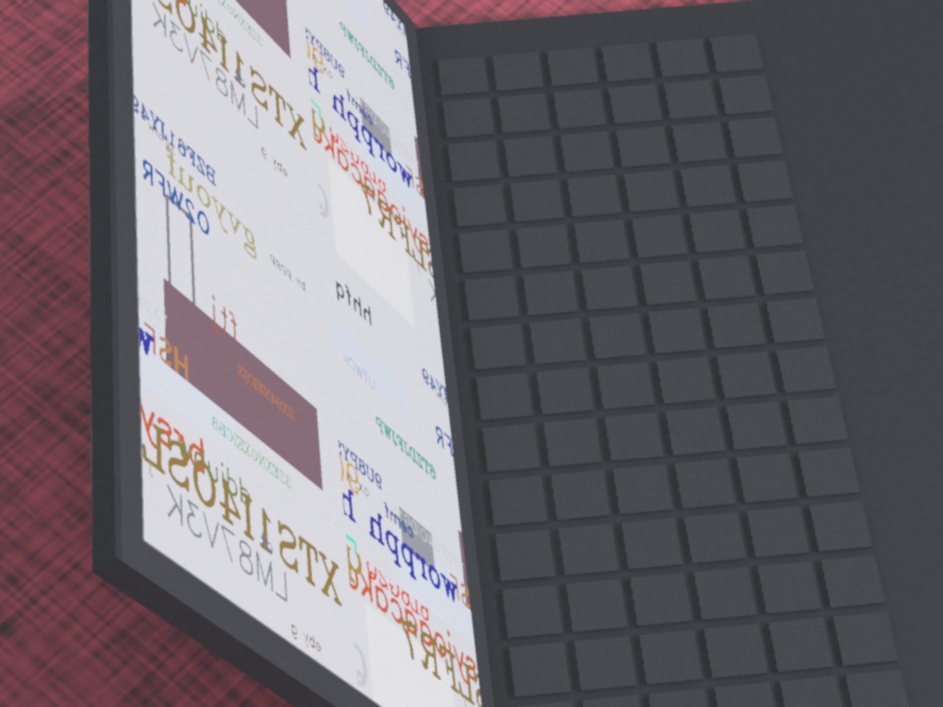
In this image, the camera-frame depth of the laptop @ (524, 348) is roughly 74 centimeters.
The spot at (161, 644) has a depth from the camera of 69 centimeters.
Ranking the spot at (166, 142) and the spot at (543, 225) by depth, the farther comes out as the spot at (543, 225).
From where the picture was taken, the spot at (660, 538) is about 70 centimeters away.
